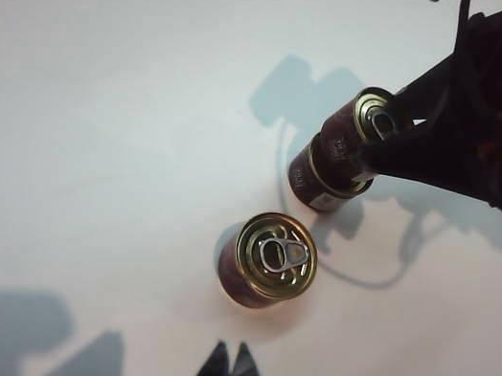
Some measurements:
How far should the jaws open to grab the can at pixel (x=268, y=260)? In m, please. Tell me briefly.
Approximately 0.06 metres.
Need depth of the can at pixel (x=268, y=260) from the camera. In m, please. Tell me briefly.
0.26 metres or so.
